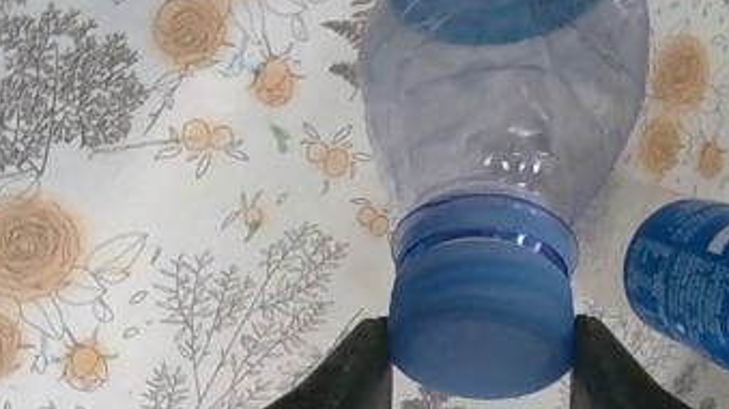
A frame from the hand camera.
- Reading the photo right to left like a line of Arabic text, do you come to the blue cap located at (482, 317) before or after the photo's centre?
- before
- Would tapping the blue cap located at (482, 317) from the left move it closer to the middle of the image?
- no
